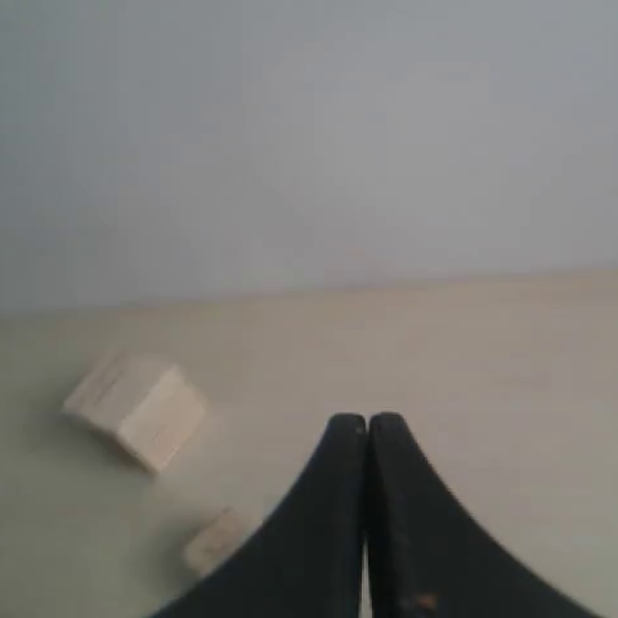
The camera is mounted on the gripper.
(1) Do we move right or left to line up with the small cube?
Solution: Left, that's it.
(2) Based on the wrist camera, what up or down move of the end effector aligns it with the small cube?
Solution: Jog 274 mm down.
(3) Please estimate how far the small cube lies ahead of the gripper tips along its pointing axis.
Solution: It's 278 mm.
